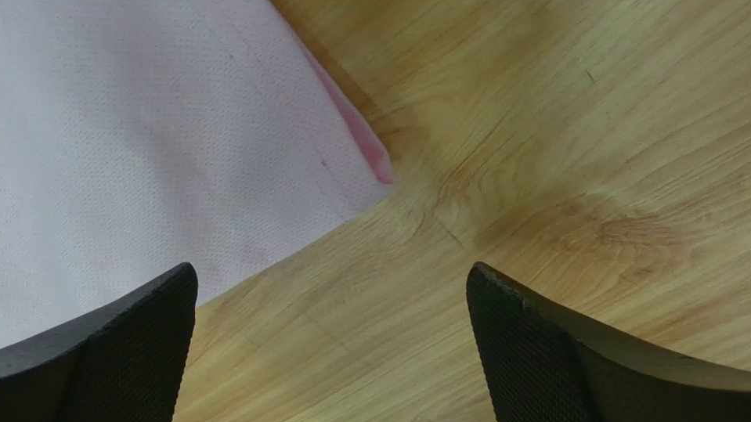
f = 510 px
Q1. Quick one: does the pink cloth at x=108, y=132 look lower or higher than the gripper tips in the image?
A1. higher

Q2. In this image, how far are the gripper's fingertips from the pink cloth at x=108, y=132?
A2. 3.4in

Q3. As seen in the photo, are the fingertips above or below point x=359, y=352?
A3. above

